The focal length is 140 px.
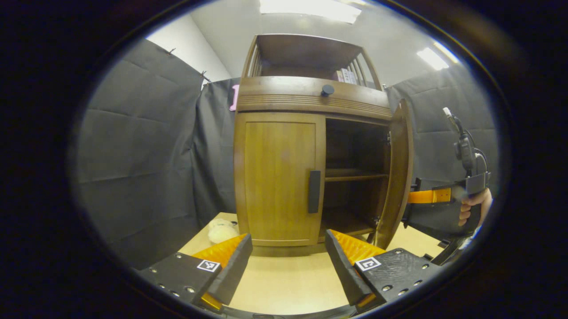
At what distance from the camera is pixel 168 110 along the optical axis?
789 mm

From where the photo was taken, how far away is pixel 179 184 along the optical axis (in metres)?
0.891

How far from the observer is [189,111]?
3.550 feet

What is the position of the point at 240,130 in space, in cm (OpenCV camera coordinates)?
(-13.7, -11.4, 43.3)

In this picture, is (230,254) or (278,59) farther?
(278,59)

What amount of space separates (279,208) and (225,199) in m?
0.859

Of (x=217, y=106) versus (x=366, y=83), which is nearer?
(x=366, y=83)

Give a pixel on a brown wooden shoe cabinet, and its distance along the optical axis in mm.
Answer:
(310, 99), 435 mm

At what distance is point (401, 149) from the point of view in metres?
0.352

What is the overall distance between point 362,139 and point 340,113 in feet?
1.039

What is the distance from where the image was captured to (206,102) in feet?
4.024

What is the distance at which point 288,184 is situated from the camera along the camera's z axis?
458 mm

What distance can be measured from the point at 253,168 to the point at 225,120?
1.031m

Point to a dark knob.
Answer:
(327, 90)

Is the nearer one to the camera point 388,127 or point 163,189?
point 388,127

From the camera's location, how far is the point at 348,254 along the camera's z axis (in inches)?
3.48

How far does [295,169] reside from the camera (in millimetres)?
454

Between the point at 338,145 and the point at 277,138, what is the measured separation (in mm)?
520

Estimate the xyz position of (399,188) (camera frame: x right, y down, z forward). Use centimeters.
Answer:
(39.1, 10.2, 35.2)
